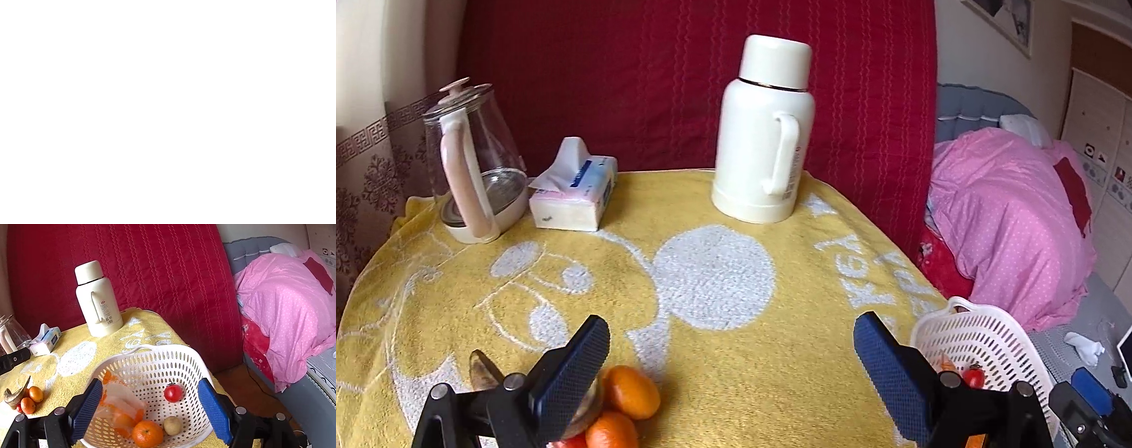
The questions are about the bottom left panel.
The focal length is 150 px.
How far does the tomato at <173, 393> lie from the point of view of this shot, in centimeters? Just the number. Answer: 21.9
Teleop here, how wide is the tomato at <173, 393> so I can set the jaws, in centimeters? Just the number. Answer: 3.0
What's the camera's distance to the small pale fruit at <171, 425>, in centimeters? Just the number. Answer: 17.2
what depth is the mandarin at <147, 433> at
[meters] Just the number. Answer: 0.158
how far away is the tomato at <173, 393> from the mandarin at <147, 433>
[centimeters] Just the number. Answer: 7.9
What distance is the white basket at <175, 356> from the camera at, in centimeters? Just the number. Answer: 23.9
